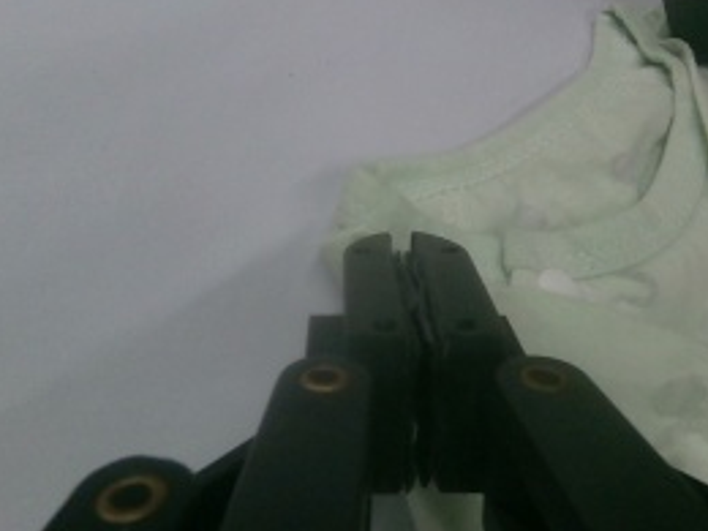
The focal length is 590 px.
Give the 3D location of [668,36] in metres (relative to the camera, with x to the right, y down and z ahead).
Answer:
(0.088, -0.064, 0.165)

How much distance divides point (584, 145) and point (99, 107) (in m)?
0.108

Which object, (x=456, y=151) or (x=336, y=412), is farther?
(x=456, y=151)

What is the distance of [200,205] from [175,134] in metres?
0.019

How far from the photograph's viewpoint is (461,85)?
149mm

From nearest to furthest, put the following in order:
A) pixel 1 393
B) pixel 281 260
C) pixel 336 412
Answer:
pixel 336 412 → pixel 1 393 → pixel 281 260

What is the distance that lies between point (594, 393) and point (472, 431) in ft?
0.051

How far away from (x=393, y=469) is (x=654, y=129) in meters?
0.119

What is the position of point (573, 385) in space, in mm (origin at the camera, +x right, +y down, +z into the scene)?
(25, 13, 67)

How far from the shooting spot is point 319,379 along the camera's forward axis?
0.230 ft

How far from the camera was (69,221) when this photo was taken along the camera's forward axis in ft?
0.363

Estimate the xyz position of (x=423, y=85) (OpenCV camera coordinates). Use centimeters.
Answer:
(1.7, -4.5, 14.6)

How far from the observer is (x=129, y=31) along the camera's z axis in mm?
136

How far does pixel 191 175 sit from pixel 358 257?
0.044m

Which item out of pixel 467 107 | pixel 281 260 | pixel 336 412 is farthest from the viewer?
pixel 467 107

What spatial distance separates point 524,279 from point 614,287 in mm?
18

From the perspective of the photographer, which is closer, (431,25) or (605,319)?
(605,319)

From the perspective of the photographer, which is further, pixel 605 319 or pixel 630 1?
pixel 630 1

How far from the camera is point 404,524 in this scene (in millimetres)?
81

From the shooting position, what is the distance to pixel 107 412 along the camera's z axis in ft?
0.317

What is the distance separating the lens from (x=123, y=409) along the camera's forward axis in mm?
97

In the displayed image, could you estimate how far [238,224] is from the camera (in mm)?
118

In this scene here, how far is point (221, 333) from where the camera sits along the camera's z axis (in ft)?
0.350
